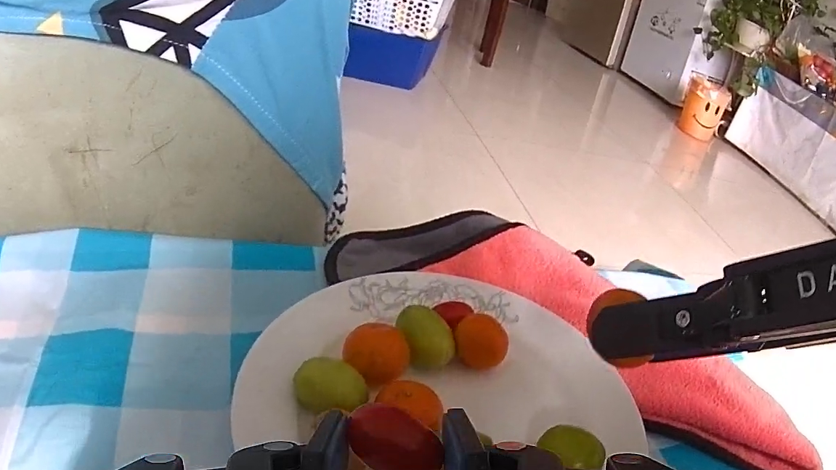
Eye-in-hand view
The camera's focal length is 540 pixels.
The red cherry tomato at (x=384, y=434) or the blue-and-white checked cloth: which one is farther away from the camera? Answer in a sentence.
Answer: That would be the blue-and-white checked cloth.
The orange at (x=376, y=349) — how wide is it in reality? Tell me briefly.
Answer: About 3.1 centimetres.
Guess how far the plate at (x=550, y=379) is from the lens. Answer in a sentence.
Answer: I'd estimate 28.9 centimetres.
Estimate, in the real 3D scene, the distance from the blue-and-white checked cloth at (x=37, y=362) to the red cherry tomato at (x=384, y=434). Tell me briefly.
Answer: Around 22.5 centimetres.
